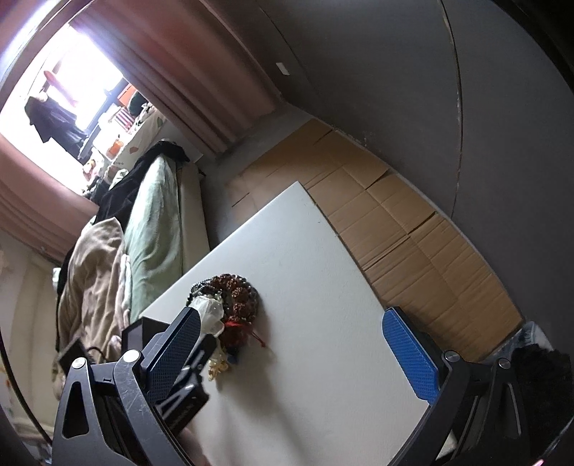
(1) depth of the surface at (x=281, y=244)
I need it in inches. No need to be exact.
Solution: 11 inches
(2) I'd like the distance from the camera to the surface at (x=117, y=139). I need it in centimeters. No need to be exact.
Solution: 140 centimeters
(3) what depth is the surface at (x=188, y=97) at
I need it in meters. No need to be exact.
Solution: 1.06 meters
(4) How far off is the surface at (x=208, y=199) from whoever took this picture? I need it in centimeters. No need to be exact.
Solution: 135 centimeters
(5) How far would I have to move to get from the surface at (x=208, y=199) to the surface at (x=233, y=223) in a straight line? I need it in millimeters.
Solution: 397 millimeters
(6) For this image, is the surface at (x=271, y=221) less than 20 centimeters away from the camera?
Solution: no
